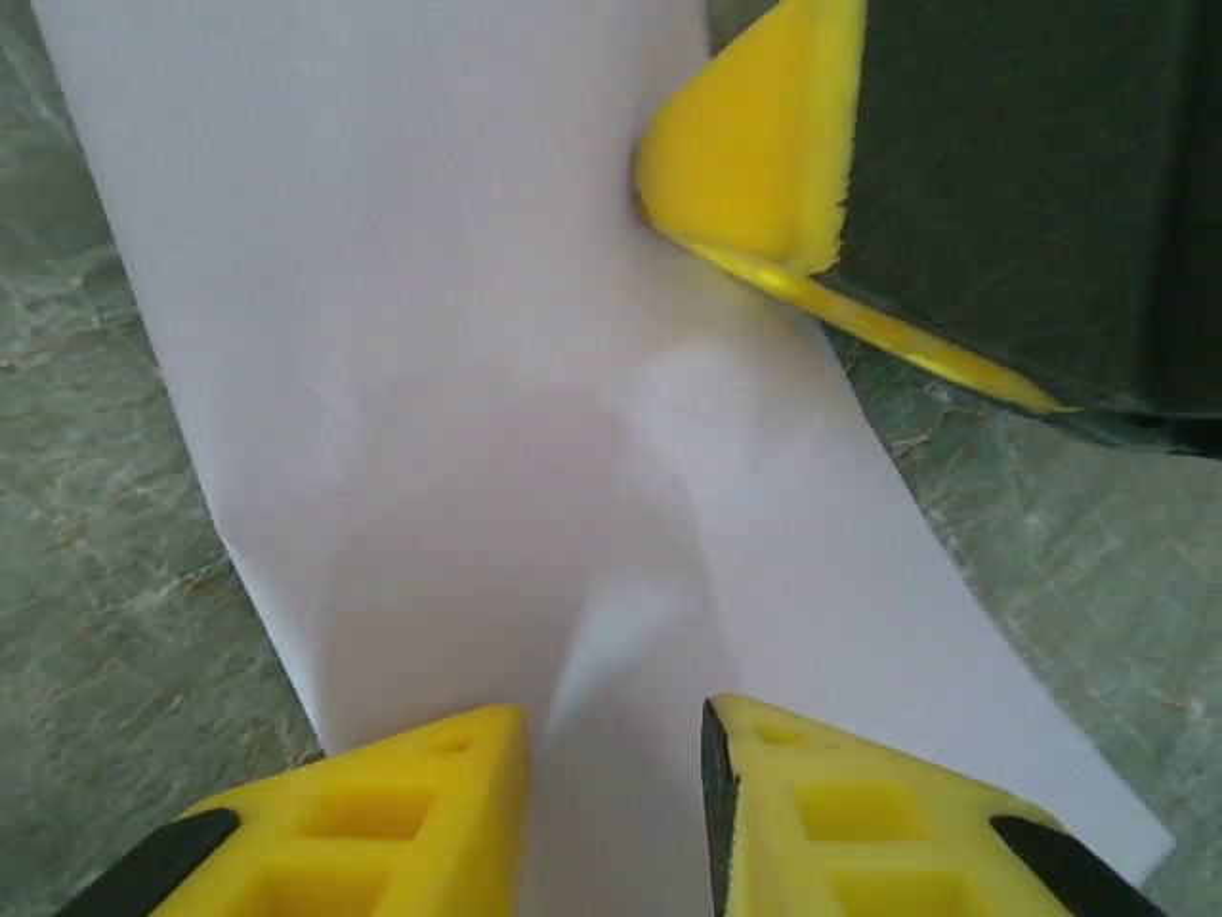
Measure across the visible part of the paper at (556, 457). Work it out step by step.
Real span ≈ 9.4 cm
Opposite edges: (265, 621), (801, 320)
Apparent span = √((801 - 265)² + (621 - 320)²) = 615 px
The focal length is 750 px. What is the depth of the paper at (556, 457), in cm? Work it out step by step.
Distance = focal length · real span / apparent span = 750 · 9.4 / 615 = 11.5 cm
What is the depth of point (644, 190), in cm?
10.8
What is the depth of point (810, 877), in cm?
5.5
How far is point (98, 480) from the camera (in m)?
0.085
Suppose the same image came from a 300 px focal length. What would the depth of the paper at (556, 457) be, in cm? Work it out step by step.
Distance = focal length · real span / apparent span = 300 · 9.4 / 615 = 4.6 cm
